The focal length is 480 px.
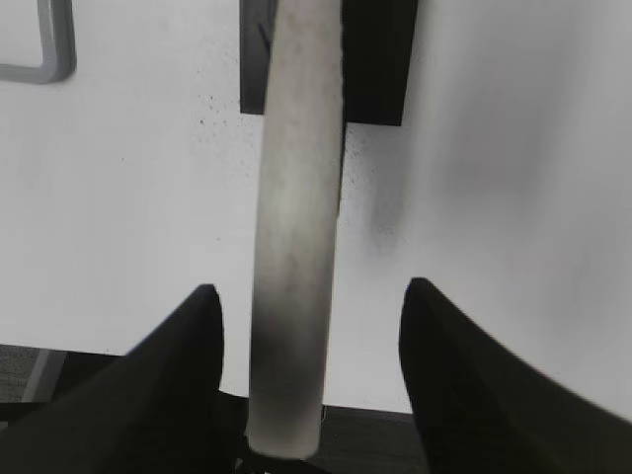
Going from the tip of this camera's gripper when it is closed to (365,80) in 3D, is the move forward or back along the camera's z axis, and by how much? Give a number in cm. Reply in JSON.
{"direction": "forward", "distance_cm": 10.3}

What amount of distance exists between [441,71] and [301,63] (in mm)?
150

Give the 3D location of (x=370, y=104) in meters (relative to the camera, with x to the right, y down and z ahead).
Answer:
(0.025, -0.054, 0.229)

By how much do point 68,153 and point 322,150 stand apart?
0.665ft

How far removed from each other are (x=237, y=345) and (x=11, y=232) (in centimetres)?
14.3

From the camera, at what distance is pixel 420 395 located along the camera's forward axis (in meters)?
0.106

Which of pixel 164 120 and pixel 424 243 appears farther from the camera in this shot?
pixel 424 243

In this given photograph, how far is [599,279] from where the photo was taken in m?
0.267

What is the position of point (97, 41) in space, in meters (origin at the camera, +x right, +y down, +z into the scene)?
(-0.103, -0.083, 0.229)

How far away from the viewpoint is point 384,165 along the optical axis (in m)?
0.246

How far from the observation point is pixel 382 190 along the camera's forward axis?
0.251 metres

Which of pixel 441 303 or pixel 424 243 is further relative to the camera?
pixel 424 243

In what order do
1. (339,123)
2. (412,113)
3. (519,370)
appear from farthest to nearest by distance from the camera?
1. (412,113)
2. (339,123)
3. (519,370)

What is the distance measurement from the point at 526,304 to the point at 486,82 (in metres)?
0.129

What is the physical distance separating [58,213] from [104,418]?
232mm

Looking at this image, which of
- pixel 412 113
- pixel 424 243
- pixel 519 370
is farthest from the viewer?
pixel 424 243

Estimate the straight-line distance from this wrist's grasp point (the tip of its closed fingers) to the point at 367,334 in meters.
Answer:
0.177

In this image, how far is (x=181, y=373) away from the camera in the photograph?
0.088 metres

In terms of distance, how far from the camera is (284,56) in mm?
94

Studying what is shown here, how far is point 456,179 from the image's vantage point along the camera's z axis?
0.809 feet

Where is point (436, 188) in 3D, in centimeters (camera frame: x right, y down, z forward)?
(6.1, -1.6, 24.9)

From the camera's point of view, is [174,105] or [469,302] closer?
[174,105]

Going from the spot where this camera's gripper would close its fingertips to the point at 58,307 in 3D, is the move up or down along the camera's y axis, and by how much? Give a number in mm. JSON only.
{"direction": "down", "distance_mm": 28}

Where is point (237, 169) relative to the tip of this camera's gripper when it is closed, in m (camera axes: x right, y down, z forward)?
(-0.041, -0.051, 0.130)

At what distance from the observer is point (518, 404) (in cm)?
7.0

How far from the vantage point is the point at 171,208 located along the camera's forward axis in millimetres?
263

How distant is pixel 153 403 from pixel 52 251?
24.0cm
